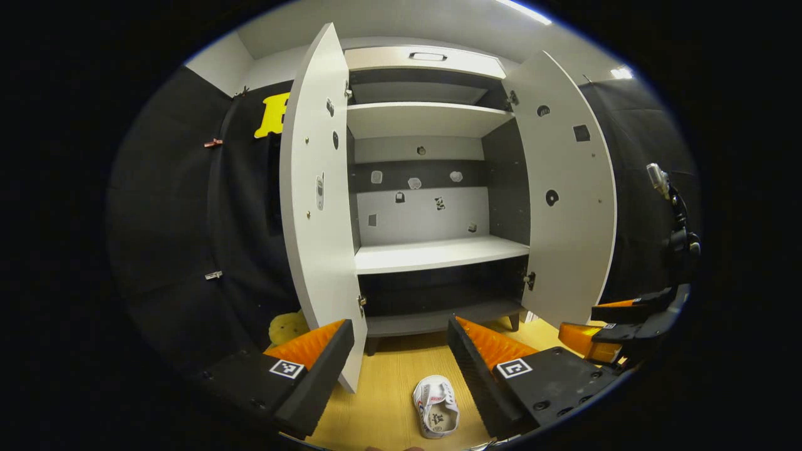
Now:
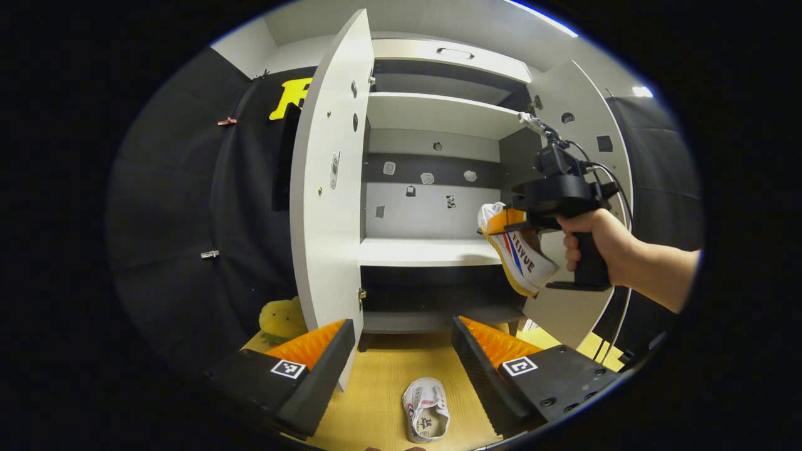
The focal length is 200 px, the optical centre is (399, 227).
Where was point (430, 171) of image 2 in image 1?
[417, 175]
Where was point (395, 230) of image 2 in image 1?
[388, 236]
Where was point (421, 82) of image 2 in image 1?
[397, 89]
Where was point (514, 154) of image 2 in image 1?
[497, 150]
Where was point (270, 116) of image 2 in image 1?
[255, 135]
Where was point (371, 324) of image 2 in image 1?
[375, 329]
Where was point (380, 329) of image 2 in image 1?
[384, 333]
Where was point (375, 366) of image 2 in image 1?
[384, 368]
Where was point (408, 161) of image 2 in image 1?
[394, 168]
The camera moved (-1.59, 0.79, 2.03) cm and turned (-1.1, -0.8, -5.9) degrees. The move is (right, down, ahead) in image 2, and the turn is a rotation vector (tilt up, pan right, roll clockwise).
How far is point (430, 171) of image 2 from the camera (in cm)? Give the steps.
Same point in image 1: (417, 175)
Lens distortion: too large to triangulate
Estimated depth ≈ 69.5 cm
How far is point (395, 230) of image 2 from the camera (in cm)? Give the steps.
Same point in image 1: (388, 236)
Lens distortion: small
Corrected for the turn = (388, 236) rotated by (1.1, 0.8, 5.9) degrees = (390, 231)
Shift in x = 390 - 395 = -5 px, too small to triangulate
Estimated depth ≈ 71.6 cm
